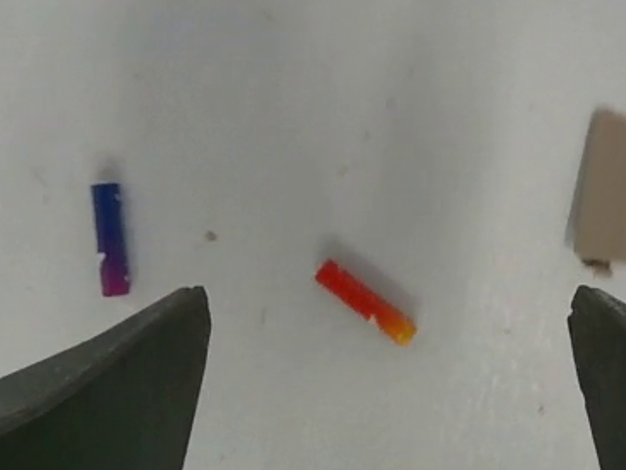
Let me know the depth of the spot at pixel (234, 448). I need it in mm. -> 269 millimeters
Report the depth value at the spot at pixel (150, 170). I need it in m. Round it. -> 0.27 meters
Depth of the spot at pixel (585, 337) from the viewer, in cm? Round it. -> 14 centimeters
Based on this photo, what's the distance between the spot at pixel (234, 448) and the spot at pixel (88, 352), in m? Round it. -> 0.17 meters
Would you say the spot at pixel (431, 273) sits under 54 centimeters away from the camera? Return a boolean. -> true
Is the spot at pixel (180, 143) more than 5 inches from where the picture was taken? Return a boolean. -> true
